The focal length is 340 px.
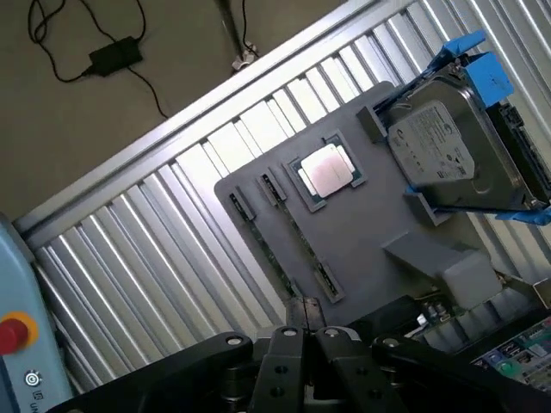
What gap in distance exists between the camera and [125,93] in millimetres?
1183

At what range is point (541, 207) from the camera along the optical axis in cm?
19.1

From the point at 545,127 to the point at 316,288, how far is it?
0.938 ft

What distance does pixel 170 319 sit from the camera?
0.358 m

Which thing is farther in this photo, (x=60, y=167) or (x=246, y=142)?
(x=60, y=167)

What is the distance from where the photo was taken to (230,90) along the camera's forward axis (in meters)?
0.342

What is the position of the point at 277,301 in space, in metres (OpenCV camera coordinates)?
(0.003, 0.095, 0.352)

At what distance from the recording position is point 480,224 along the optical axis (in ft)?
1.137

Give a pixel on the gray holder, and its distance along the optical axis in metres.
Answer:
(370, 249), 0.341 metres

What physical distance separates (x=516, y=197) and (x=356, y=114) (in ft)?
0.551

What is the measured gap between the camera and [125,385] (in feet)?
0.261

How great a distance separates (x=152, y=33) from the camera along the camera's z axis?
45.79 inches

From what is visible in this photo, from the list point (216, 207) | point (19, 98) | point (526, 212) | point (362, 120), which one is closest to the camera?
point (526, 212)

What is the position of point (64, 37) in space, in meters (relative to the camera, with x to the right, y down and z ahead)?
(-0.737, -0.606, 1.173)

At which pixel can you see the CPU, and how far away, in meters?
(327, 169), 0.324 meters

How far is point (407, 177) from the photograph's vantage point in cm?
32.8

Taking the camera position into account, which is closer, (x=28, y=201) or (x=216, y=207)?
(x=216, y=207)

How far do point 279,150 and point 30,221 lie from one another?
0.893 ft

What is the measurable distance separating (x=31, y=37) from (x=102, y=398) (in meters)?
1.525
